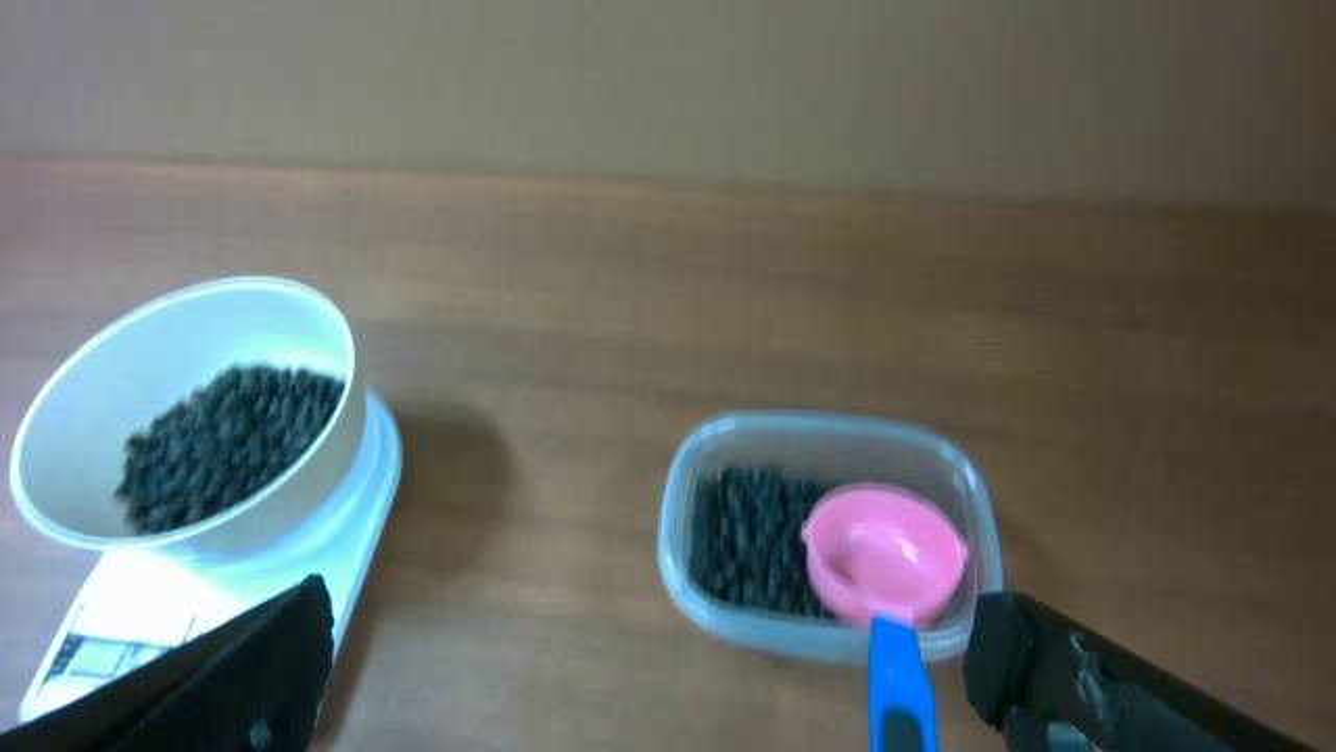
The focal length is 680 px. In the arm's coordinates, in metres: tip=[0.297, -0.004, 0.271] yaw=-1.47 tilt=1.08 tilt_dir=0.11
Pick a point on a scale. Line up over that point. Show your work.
Scale: pixel (155, 598)
Going straight down, the gripper lands: below the image
Offset right in the image ~ -0.283 m
Offset up in the image ~ 0.094 m
Image right, in the arm's axes = (cos(yaw), sin(yaw)) = (cos(-1.47), sin(-1.47)) = (0.101, -0.995)
Image up, in the arm's axes = (-sin(yaw), cos(yaw)) = (0.995, 0.101)
Move = offset right * image right + offset up * image up = -0.283 * (0.101, -0.995) + 0.094 * (0.995, 0.101) = (0.065, 0.291) m
New position = tip + move = (0.297, -0.004) + (0.065, 0.291) = (0.362, 0.287) m
Length of the move = sqrt(0.065**2 + 0.291**2) = 0.298 m
Lined up to begin with (within 0.02 m)? 0.298 >= 0.02, so no
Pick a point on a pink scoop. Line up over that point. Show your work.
Pink scoop: pixel (888, 552)
Going straight down, the gripper lands: below the image
Offset right in the image ~ 0.116 m
Offset up in the image ~ 0.114 m
Image right, in the arm's axes = (cos(yaw), sin(yaw)) = (cos(-1.47), sin(-1.47)) = (0.101, -0.995)
Image up, in the arm's axes = (-sin(yaw), cos(yaw)) = (0.995, 0.101)
Move = offset right * image right + offset up * image up = 0.116 * (0.101, -0.995) + 0.114 * (0.995, 0.101) = (0.125, -0.104) m
New position = tip + move = (0.297, -0.004) + (0.125, -0.104) = (0.422, -0.108) m
Length of the move = sqrt(0.125**2 + (-0.104)**2) = 0.163 m
Lined up to begin with (within 0.02 m)? 0.163 >= 0.02, so no
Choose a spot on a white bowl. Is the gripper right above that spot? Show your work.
White bowl: pixel (243, 320)
Going straight down, the gripper lands: below the image
Offset right in the image ~ -0.261 m
Offset up in the image ~ 0.243 m
Image right, in the arm's axes = (cos(yaw), sin(yaw)) = (cos(-1.47), sin(-1.47)) = (0.101, -0.995)
Image up, in the arm's axes = (-sin(yaw), cos(yaw)) = (0.995, 0.101)
Move = offset right * image right + offset up * image up = -0.261 * (0.101, -0.995) + 0.243 * (0.995, 0.101) = (0.215, 0.284) m
New position = tip + move = (0.297, -0.004) + (0.215, 0.284) = (0.512, 0.280) m
Length of the move = sqrt(0.215**2 + 0.284**2) = 0.356 m
Lined up (within 0.02 m)? 0.356 >= 0.02, so no
